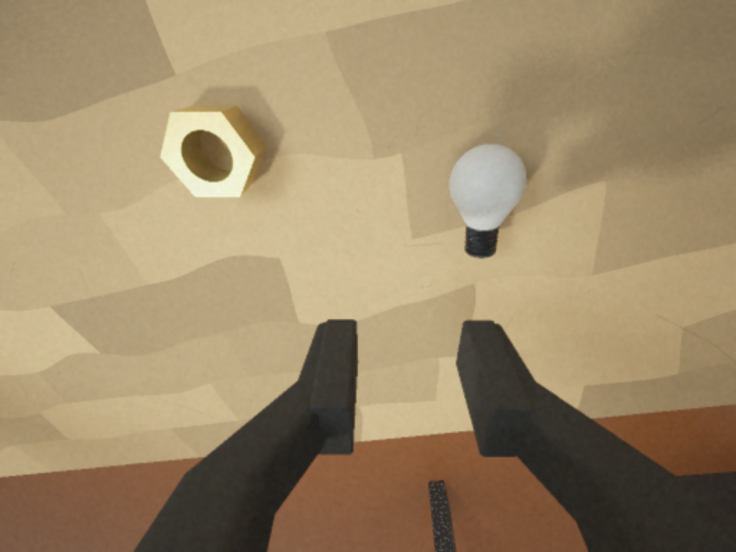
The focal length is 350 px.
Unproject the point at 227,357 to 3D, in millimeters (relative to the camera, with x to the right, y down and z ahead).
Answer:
(-89, 52, 221)

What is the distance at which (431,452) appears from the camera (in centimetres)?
158.0

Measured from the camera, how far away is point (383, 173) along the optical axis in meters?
0.152

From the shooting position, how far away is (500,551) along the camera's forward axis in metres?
2.157

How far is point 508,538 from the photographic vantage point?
205.0cm

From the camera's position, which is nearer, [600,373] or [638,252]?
[638,252]

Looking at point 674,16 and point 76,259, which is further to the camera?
point 76,259

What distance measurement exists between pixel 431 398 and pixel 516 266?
11.1 cm

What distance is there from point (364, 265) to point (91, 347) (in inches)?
7.33

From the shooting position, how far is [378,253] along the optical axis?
0.573 ft

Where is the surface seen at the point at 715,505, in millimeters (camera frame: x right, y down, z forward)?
(1490, 984, 1488)

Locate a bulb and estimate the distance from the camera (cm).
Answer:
[486,194], 12.6 cm

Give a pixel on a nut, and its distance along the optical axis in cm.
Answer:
(194,160), 14.3 cm

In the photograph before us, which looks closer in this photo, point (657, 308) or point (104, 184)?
point (104, 184)

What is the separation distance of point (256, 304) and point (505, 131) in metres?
0.150

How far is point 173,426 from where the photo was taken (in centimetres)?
26.5

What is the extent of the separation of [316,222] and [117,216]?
3.85 inches

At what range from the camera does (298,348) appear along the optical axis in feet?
0.702

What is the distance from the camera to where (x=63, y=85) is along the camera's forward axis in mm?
138
